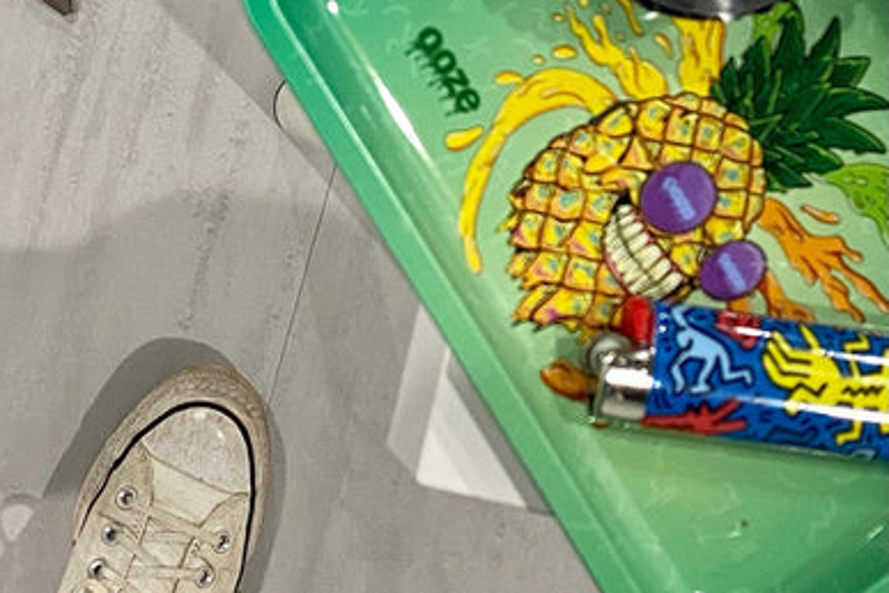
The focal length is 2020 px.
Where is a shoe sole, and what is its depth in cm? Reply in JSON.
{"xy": [175, 398], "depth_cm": 104.5}
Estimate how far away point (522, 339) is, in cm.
88.7
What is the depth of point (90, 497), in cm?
104.6
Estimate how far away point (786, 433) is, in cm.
84.5
